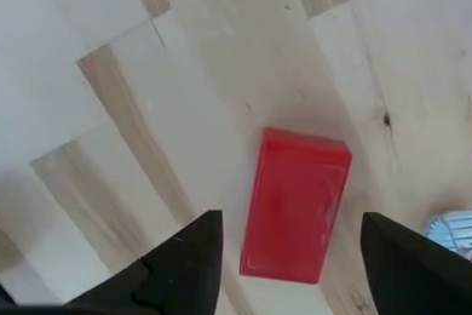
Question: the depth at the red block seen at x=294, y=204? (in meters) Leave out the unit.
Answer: 0.155

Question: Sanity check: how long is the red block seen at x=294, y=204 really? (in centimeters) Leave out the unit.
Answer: 6.2

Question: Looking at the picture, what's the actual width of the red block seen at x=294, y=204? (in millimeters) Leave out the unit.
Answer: 34

